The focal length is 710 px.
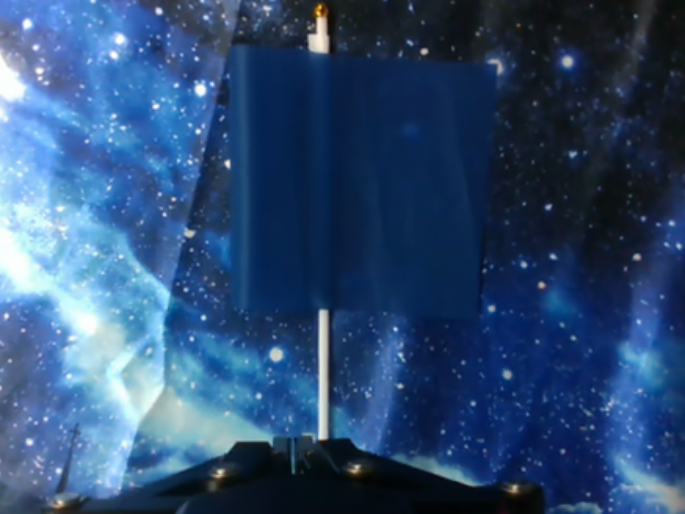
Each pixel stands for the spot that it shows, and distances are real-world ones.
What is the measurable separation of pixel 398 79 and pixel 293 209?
0.294 feet

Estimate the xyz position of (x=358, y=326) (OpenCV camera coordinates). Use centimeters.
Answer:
(0.9, 3.9, 39.6)

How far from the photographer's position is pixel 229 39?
1.248 feet

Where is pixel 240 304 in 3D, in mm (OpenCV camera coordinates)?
(-57, 27, 394)

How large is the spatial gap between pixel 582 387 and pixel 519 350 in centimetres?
4.0

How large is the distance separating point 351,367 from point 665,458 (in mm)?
178

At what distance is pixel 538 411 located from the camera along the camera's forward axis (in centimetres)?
40.0

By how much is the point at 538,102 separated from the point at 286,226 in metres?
0.15

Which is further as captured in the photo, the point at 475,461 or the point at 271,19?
the point at 475,461

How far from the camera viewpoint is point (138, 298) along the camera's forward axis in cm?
39.6

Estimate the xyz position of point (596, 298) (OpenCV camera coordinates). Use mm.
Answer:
(137, 23, 393)

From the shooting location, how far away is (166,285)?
395 millimetres

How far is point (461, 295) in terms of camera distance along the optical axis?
394 millimetres

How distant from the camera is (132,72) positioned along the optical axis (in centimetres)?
38.3

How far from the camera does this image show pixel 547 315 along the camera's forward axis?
395 millimetres

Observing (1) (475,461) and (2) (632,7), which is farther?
(1) (475,461)

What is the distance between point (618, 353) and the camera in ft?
1.30

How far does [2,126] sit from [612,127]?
331 mm

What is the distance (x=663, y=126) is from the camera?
0.38 metres

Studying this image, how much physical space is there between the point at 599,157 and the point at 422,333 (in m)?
0.13
